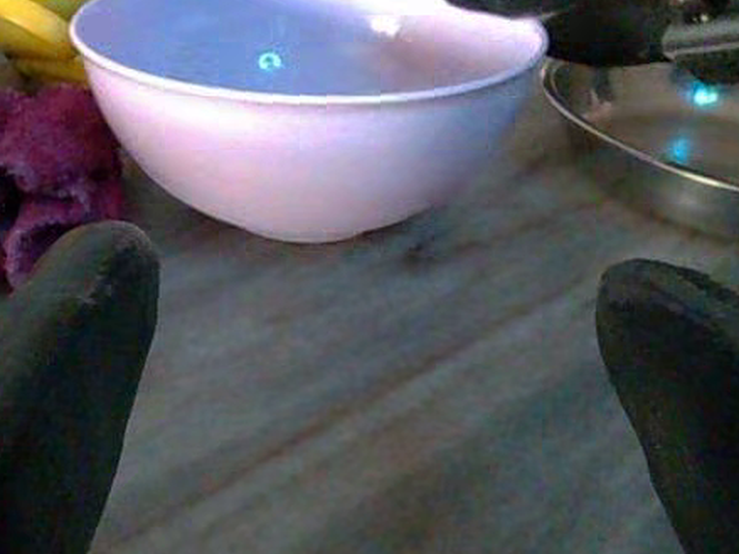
Operator: how far is it the surface at (721, 108) to the bowl at pixel (295, 113)
No need to be exact.
Robot: 222 mm
Operator: Going by depth from the camera, is the bowl at pixel (295, 113) the nearer one relative to the surface at (51, 111)? True or false?
Robot: True
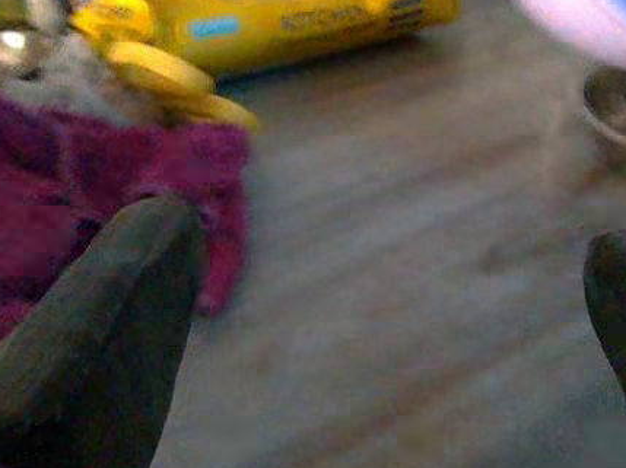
Operator: how far is it the cloth at pixel (44, 193) to the surface at (223, 306)
No need to be exact.
Robot: 73 mm
Operator: Going by depth from the camera, is the surface at (384, 391) the nearer one relative to the cloth at pixel (44, 193)? True or false?
Robot: True
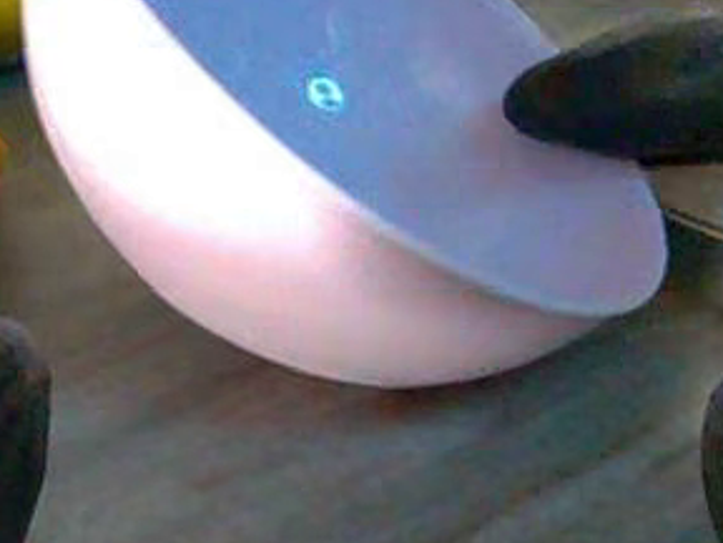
Operator: how far is it the surface at (573, 56) to the surface at (209, 509)
No need to be exact.
Robot: 137 mm
Operator: Going by depth from the camera, is the surface at (628, 142) the nearer one relative to the surface at (209, 509)? True or false?
Robot: False
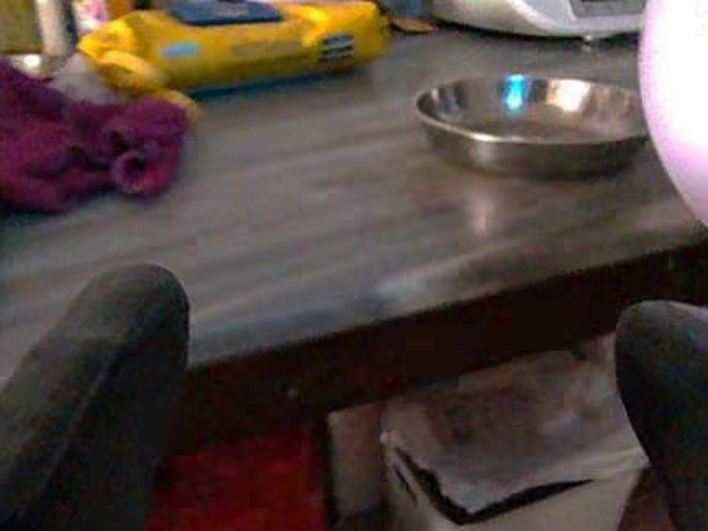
Operator: how far is it the surface at (312, 230) to the white tub at pixel (513, 490)
No need to be exact.
Robot: 578 mm
Operator: Going by depth from the camera, is the surface at (312, 230) the nearer one relative to the surface at (599, 464)? True or false?
Robot: True
